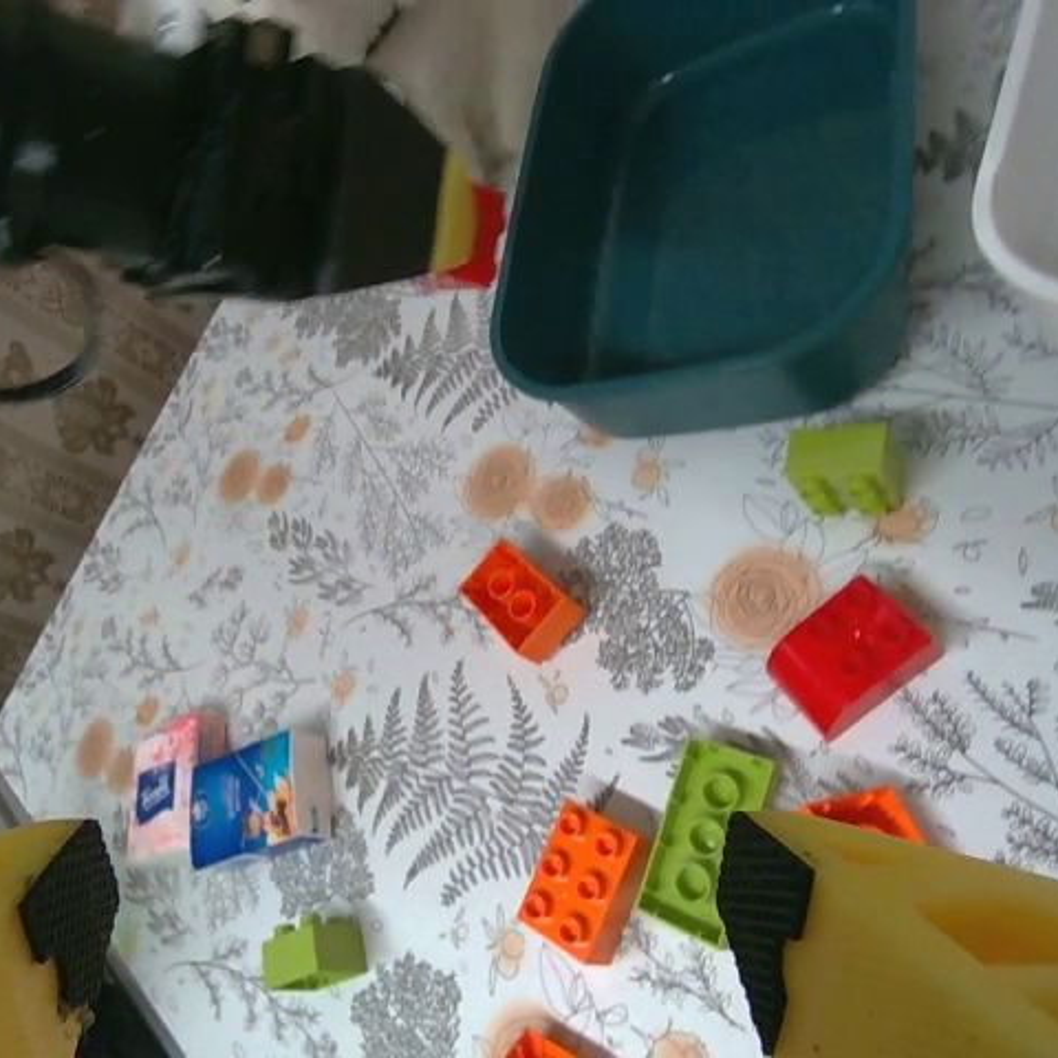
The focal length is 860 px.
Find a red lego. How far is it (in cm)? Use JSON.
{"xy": [858, 649], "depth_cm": 27.8}
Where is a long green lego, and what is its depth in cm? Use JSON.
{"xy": [721, 781], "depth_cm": 30.1}
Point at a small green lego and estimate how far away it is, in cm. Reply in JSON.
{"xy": [838, 468], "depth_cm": 29.3}
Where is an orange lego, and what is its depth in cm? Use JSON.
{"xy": [580, 898], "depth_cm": 30.2}
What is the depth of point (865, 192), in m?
0.36
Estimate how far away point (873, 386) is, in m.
0.33
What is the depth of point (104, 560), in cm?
65.0
